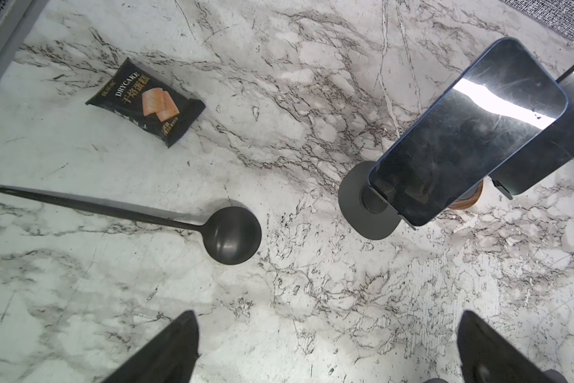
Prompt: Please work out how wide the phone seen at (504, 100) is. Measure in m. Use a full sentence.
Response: The width of the phone seen at (504, 100) is 0.068 metres.

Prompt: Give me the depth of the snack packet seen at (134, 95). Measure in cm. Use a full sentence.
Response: Seen from the camera, the snack packet seen at (134, 95) lies at a depth of 22.9 centimetres.

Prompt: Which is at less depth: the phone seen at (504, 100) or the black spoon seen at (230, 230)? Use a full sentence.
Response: Looking at the phone seen at (504, 100) and the black spoon seen at (230, 230), the camera sits closer to the phone.

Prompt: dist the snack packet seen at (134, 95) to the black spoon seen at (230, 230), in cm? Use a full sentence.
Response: distance from the snack packet seen at (134, 95) to the black spoon seen at (230, 230) is roughly 13.9 centimetres

